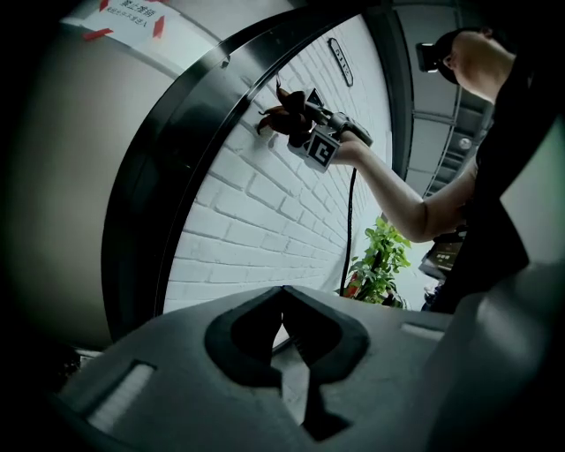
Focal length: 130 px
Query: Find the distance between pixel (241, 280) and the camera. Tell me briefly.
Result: Roughly 15.3 inches.
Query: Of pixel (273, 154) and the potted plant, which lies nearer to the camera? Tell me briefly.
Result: That's pixel (273, 154).
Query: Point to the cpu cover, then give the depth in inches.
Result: I don't see the cpu cover anywhere in the frame.
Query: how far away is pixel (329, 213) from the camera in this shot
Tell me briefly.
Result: It's roughly 26.5 inches from the lens.
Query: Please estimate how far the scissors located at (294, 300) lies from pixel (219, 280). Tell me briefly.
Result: This photo doesn't show any scissors.
